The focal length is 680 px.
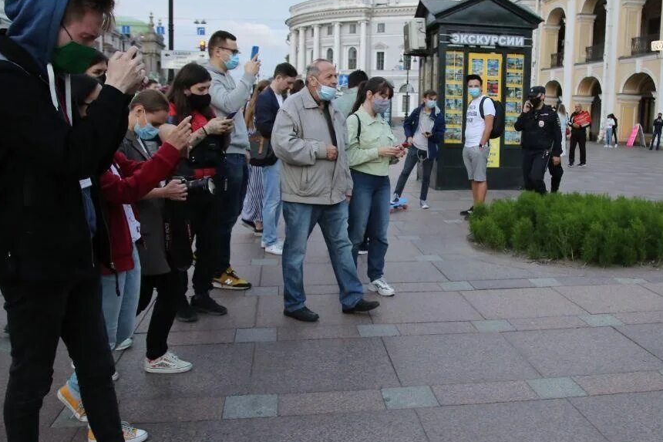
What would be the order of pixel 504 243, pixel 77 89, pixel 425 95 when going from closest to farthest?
pixel 77 89 < pixel 504 243 < pixel 425 95

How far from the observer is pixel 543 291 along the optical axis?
19.3 feet

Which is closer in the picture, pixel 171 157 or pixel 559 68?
pixel 171 157

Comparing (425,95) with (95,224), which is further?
(425,95)

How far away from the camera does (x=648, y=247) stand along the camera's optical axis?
264 inches

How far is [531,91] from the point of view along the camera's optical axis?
384 inches

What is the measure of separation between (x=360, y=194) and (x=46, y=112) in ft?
11.9

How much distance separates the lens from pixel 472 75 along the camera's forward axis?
378 inches

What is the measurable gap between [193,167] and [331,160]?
1.01 meters

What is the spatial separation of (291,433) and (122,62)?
193cm

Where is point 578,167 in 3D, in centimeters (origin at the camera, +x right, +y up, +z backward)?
(733, 160, -1977)

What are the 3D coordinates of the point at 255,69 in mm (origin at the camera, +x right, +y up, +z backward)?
(-584, 1170, -5338)

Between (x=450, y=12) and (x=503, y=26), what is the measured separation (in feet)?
3.55

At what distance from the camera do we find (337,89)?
5.19 meters

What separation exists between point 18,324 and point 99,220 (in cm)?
52

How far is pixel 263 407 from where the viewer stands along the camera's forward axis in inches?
145

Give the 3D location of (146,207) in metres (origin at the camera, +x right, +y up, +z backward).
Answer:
(-1.08, 0.08, -4.07)

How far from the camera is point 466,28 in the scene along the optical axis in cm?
1247

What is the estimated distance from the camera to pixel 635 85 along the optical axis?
3337 cm

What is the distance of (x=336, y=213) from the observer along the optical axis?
206 inches

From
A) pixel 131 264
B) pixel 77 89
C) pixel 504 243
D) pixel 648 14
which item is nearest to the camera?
pixel 77 89

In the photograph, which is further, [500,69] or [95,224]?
[500,69]

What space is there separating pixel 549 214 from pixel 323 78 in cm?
328
